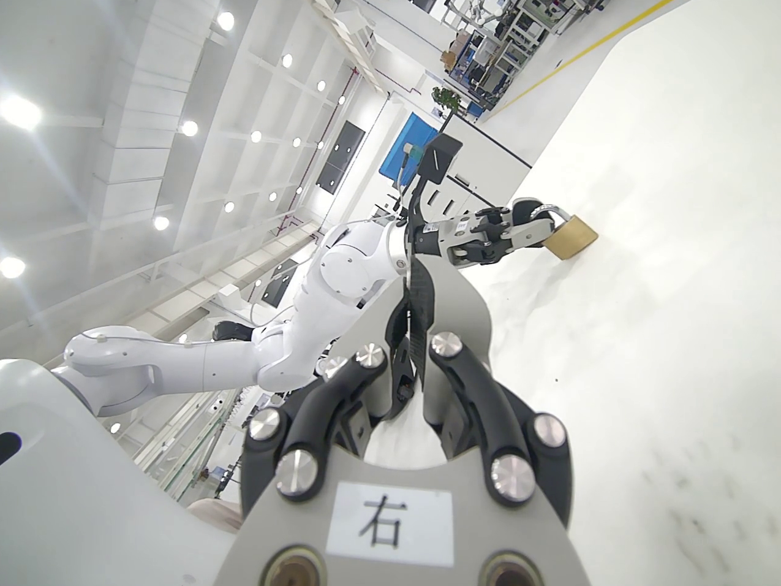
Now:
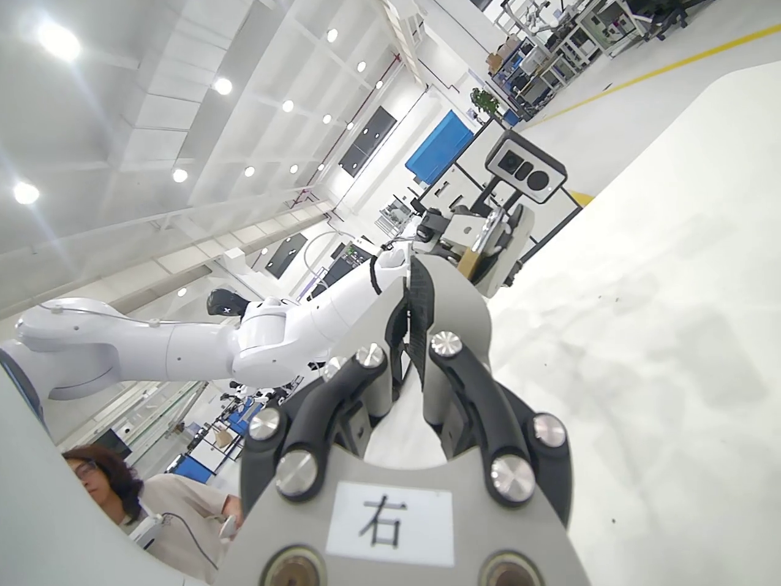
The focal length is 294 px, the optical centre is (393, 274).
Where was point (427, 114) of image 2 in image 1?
[394, 120]
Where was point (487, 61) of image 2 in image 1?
[441, 60]
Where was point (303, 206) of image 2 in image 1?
[288, 231]
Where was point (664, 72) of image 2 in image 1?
[608, 40]
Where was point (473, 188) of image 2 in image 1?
[447, 182]
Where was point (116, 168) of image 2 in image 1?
[97, 227]
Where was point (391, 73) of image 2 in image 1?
[351, 87]
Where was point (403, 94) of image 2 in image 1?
[367, 105]
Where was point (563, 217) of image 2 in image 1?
hidden
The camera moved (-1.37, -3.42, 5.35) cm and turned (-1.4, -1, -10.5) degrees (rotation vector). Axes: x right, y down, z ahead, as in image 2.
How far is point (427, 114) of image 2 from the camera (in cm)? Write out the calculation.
In image 1: (394, 120)
Lens distortion: small
With the camera's turn undone = (394, 120) rotated by (1.4, 1, 10.5) degrees = (428, 114)
Disparity in x = 428 − 427 = 1 px, too small to triangulate
Depth by eye ≈ 568.6 cm
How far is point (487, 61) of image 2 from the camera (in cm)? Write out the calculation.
In image 1: (441, 60)
Lens distortion: small
With the camera's turn undone = (441, 60) rotated by (1.4, 1, 10.5) degrees = (487, 61)
Disparity in x = 487 − 487 = 0 px, too small to triangulate
Depth by eye ≈ 454.3 cm
